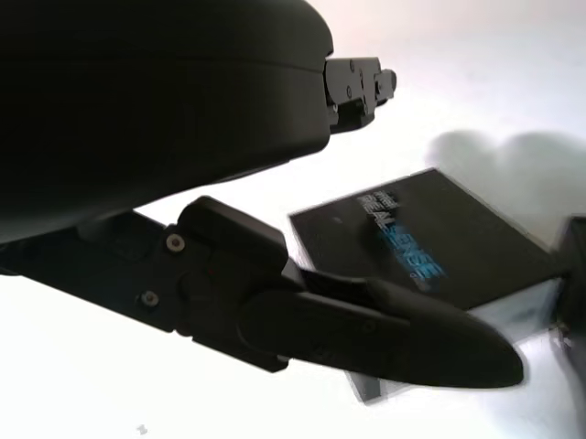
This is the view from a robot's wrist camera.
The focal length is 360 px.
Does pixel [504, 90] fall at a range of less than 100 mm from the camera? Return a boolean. false
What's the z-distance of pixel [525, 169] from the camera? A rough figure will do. The estimated depth of pixel [525, 169] from the camera is 225 mm.
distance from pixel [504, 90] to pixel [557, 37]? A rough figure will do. Measured in 3D, the distance from pixel [504, 90] to pixel [557, 37] is 52 mm.
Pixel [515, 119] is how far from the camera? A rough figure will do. Pixel [515, 119] has a depth from the camera of 238 mm.
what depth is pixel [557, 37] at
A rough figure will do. From the lens, pixel [557, 37] is about 246 mm away.
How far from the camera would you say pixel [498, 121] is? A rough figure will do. Relative to the camera, pixel [498, 121] sits at a depth of 239 mm.
